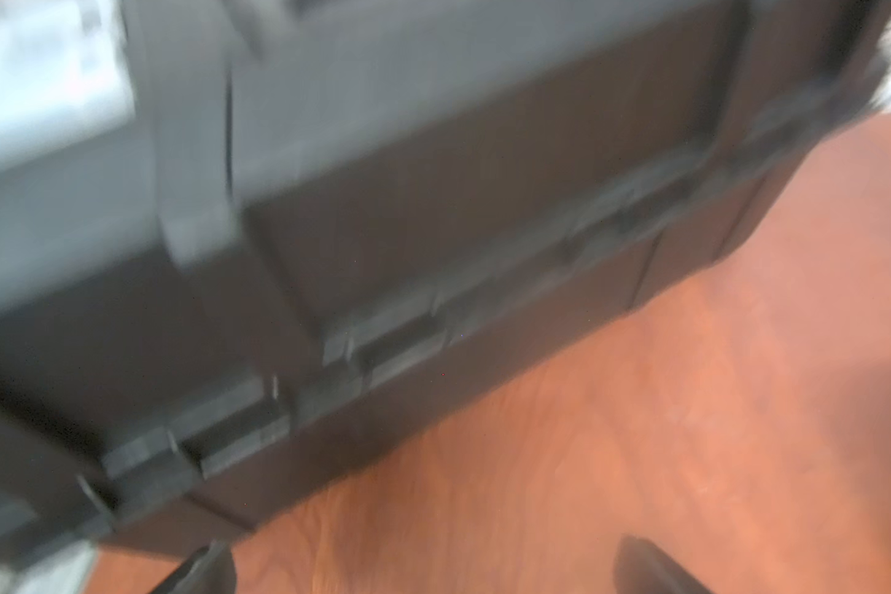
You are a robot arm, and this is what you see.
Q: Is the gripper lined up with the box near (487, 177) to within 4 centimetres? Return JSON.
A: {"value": false}
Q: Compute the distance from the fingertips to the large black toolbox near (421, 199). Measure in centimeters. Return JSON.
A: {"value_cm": 8.8}
